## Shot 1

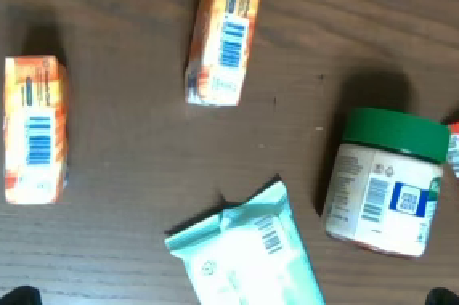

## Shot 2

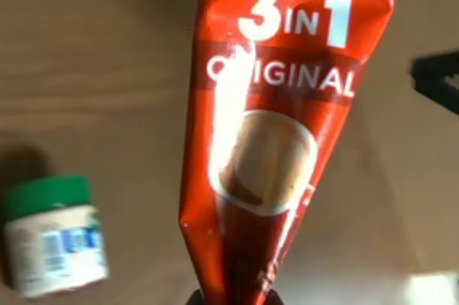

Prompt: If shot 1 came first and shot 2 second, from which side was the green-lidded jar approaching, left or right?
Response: right

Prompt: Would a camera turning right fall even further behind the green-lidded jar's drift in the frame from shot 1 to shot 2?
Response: yes

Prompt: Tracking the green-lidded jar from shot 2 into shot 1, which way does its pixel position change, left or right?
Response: right

